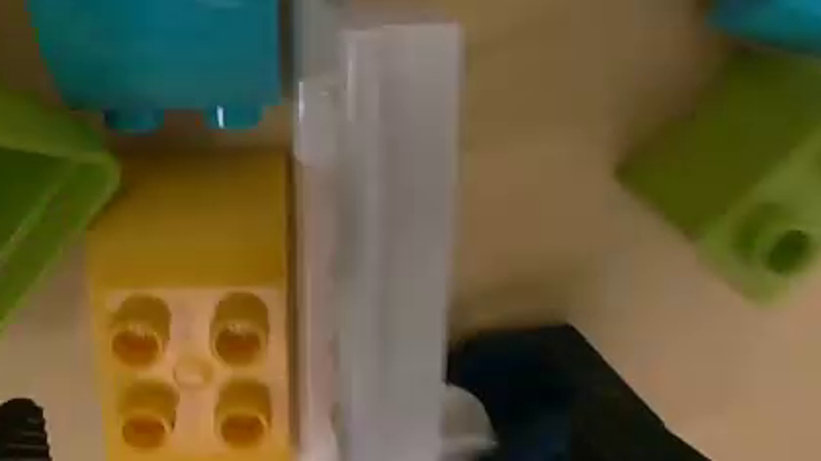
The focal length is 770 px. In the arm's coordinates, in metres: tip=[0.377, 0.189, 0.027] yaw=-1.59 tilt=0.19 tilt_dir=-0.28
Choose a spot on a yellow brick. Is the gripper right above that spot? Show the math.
Yellow brick: pixel (192, 319)
Where the gripper would land: (301, 331)
Offset right in the picture ≈ -0.017 m
Offset up in the picture ≈ 0.003 m
Picture right, in the arm's axes = (cos(yaw), sin(yaw)) = (cos(-1.59), sin(-1.59)) = (-0.019, -1.000)
Picture up, in the arm's axes = (-sin(yaw), cos(yaw)) = (1.000, -0.019)
Move = offset right × picture right + offset up × picture up = -0.017 × (-0.019, -1.000) + 0.003 × (1.000, -0.019) = (0.003, 0.017) m
New position = tip + move = (0.377, 0.189) + (0.003, 0.017) = (0.380, 0.206) m
Length of the move = √(0.003² + 0.017²) = 0.017 m
Lined up (within 0.02 m)? 0.017 < 0.02, so yes
